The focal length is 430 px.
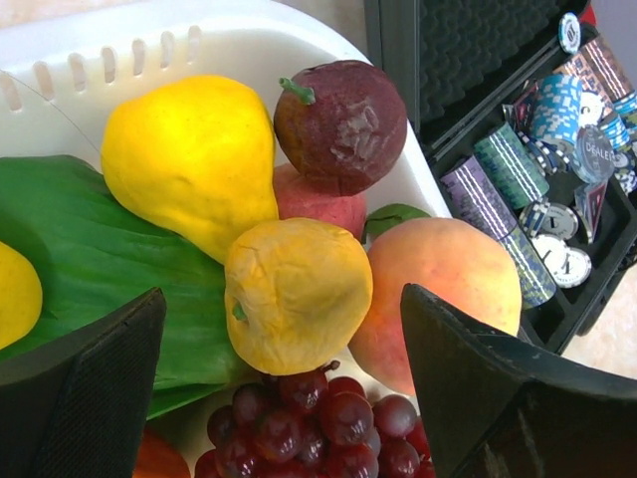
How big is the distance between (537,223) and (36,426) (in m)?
0.393

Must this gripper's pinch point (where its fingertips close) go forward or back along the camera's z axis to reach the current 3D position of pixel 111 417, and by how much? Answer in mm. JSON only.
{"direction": "back", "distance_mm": 51}

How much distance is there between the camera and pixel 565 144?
0.404 metres

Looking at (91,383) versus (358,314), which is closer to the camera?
(91,383)

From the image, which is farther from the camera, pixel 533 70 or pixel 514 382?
pixel 533 70

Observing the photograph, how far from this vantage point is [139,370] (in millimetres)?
117

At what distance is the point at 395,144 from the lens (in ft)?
0.603

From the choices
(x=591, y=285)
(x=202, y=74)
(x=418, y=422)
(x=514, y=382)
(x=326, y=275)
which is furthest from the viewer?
(x=591, y=285)

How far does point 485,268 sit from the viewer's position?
0.573ft

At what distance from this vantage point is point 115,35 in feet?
0.495

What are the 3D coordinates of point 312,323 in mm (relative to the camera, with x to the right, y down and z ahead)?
(-3, 29, 149)

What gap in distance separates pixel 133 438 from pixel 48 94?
0.123m

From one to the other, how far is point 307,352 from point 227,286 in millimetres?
40

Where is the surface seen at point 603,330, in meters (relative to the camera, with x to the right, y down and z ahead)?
(0.320, 0.103, 0.506)

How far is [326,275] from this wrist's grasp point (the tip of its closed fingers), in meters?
0.016

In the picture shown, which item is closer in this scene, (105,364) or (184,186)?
(105,364)

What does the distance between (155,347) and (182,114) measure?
8.3 cm

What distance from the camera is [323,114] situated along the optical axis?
167mm

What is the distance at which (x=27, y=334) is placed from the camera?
156mm

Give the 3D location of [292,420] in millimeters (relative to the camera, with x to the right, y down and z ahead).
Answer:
(-10, 69, 164)

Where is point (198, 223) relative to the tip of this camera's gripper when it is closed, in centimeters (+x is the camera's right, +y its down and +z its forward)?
(-3.8, -2.6, 2.6)

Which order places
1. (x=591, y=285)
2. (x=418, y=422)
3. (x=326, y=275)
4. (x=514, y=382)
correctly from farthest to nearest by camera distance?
(x=591, y=285)
(x=418, y=422)
(x=326, y=275)
(x=514, y=382)

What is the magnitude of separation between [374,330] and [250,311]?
0.186ft

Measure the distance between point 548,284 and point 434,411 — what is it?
296 mm

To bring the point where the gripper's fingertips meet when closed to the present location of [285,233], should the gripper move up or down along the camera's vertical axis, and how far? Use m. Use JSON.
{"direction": "up", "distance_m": 0.021}

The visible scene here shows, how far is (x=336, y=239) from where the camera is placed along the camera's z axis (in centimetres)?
15.9

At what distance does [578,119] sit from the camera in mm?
410
